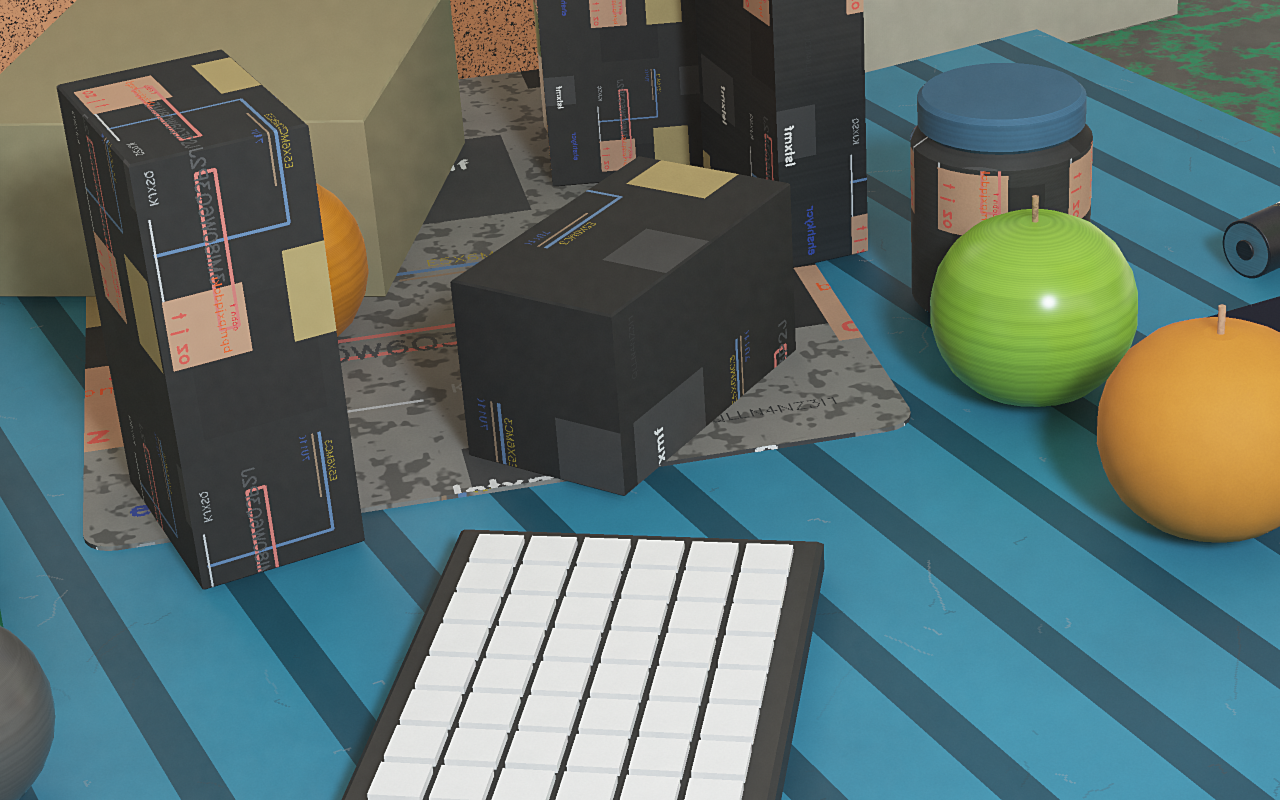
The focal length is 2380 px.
[INFO] depth at the spot at (x=417, y=24) (centimetres): 112
[INFO] depth of the spot at (x=539, y=6) (centimetres): 111
[INFO] the spot at (x=677, y=705) / the box near (x=215, y=311) distance (centimetres): 21
[INFO] nearer item, the spot at (x=76, y=65) vs the box near (x=215, y=311): box near (x=215, y=311)
[INFO] the spot at (x=1170, y=749) camera depth (centimetres): 73
[INFO] lens-to-spot at (x=677, y=705) distance (centimetres): 74
[INFO] far object the spot at (x=634, y=34) vs the spot at (x=1139, y=5): spot at (x=1139, y=5)
